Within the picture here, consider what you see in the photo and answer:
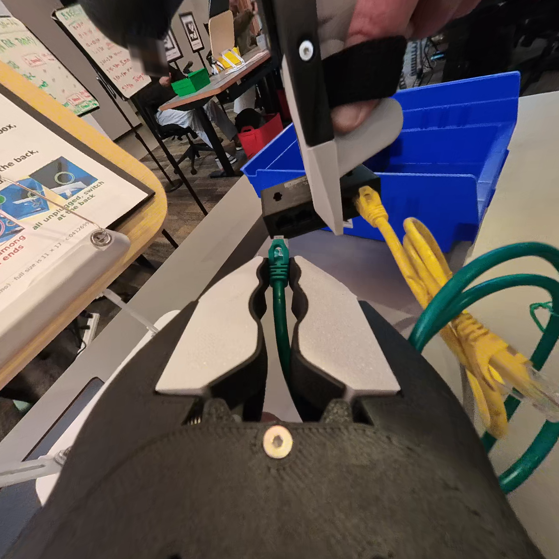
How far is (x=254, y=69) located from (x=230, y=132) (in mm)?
641

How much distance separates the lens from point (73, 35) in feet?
3.181

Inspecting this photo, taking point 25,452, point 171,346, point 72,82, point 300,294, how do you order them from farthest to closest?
point 72,82 > point 25,452 > point 300,294 > point 171,346

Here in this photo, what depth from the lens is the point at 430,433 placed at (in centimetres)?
5.4

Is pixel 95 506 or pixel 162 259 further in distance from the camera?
pixel 162 259

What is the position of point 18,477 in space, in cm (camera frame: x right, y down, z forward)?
(-20.8, 15.8, 18.7)

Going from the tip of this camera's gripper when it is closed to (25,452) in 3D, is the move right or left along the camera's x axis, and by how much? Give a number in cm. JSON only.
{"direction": "left", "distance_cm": 30.4}

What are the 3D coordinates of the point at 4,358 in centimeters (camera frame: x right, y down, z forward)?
(-15.2, 4.4, 13.0)

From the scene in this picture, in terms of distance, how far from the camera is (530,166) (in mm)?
310

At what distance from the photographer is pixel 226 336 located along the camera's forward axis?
78mm

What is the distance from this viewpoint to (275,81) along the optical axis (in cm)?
272.4

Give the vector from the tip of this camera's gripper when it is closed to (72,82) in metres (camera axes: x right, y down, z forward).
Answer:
(-0.860, -0.809, 0.834)

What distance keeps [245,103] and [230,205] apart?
318.0 centimetres

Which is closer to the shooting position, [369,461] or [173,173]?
[369,461]

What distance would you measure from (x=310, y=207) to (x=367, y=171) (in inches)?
1.82

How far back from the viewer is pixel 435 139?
34.9 centimetres

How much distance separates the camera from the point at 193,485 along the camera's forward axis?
0.043 m

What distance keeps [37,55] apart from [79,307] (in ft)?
4.532

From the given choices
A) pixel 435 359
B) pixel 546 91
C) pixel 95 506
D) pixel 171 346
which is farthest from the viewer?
pixel 546 91

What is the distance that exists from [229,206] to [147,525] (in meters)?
0.507

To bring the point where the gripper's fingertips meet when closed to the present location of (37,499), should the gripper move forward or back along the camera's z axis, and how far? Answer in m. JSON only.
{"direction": "forward", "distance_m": 0.097}

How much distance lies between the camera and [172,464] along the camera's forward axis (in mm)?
46

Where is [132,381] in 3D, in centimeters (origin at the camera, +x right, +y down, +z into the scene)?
(-4.0, 2.8, 6.5)

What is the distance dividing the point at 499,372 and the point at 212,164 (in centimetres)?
321.7

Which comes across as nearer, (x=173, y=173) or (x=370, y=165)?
(x=370, y=165)

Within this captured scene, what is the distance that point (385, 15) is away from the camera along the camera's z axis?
0.315 feet

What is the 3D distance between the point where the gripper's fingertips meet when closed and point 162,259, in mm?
1944
